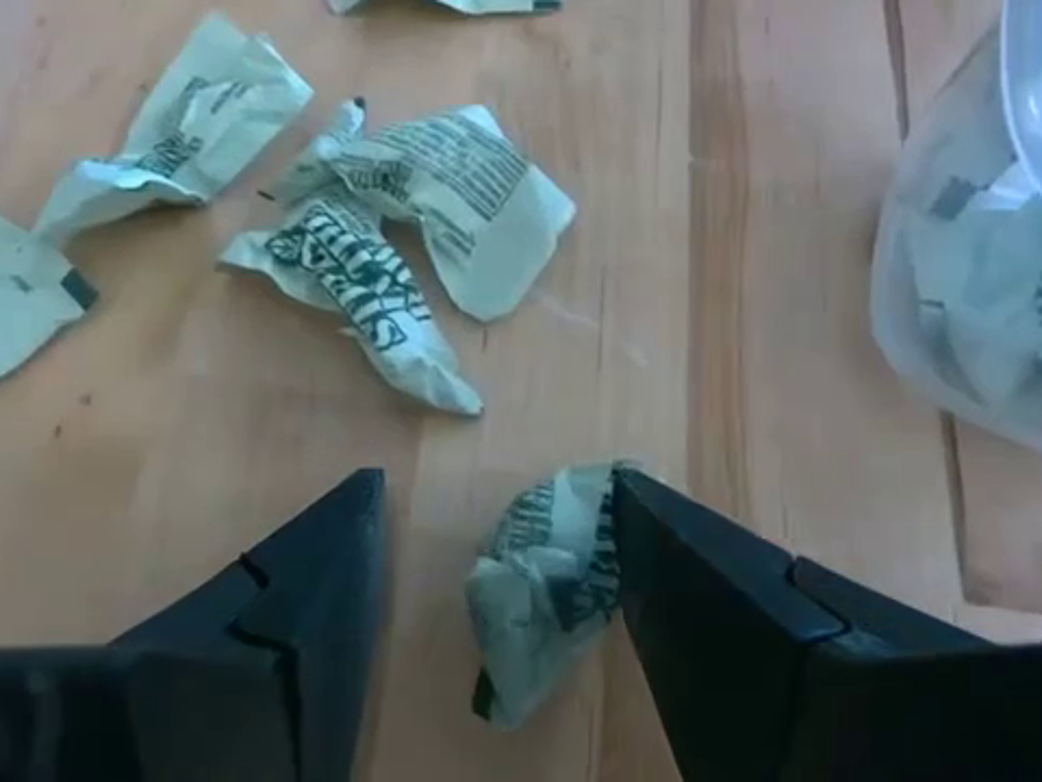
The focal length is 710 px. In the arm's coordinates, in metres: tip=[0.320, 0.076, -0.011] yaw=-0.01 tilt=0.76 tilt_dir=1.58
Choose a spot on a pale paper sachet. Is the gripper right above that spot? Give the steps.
Pale paper sachet: pixel (229, 96)
Going straight down, the gripper lands at: (514, 510)
Offset right in the image ≈ -0.050 m
Offset up in the image ≈ 0.072 m
Image right, in the arm's axes = (cos(yaw), sin(yaw)) = (cos(-0.01), sin(-0.01)) = (1.000, -0.010)
Image up, in the arm's axes = (-sin(yaw), cos(yaw)) = (0.010, 1.000)
Move = offset right × image right + offset up × image up = -0.050 × (1.000, -0.010) + 0.072 × (0.010, 1.000) = (-0.049, 0.072) m
Goal = tip + move = (0.320, 0.076) + (-0.049, 0.072) = (0.271, 0.148) m
Distance to move = √((-0.049)² + 0.072²) = 0.087 m
Lined up (within 0.02 m)? 0.087 ≥ 0.02, so no
